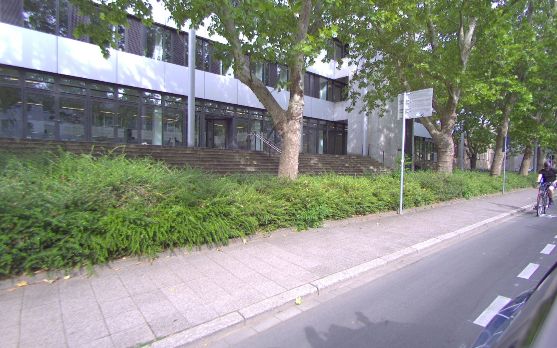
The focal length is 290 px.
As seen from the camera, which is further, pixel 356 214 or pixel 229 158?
pixel 229 158

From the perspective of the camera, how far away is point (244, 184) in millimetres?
6036

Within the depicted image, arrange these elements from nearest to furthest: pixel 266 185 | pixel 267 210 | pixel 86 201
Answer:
pixel 86 201 → pixel 267 210 → pixel 266 185

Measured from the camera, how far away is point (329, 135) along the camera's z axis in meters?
29.6

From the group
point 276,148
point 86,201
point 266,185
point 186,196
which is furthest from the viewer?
point 276,148

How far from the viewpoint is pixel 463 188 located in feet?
38.0

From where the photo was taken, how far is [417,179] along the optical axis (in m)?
11.3

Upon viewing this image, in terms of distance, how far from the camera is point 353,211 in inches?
301

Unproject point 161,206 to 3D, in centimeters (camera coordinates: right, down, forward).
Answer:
(-173, 53, 441)

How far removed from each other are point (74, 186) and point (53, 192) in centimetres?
26

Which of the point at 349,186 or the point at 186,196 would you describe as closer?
the point at 186,196

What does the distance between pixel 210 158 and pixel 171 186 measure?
27.4ft

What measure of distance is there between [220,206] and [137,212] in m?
1.30

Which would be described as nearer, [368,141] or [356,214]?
[356,214]

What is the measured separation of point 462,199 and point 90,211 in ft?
43.7

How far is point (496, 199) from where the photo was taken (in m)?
13.0

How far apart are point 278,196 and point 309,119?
898 inches

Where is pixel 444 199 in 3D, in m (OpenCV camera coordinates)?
(6.66, 1.07, 11.26)

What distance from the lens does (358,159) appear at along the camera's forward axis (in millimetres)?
21298

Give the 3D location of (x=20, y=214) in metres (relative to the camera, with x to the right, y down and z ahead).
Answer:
(-2.83, 0.47, 3.20)

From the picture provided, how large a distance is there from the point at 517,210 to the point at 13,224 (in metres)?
13.2

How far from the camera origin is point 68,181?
4347mm

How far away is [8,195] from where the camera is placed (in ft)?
10.5
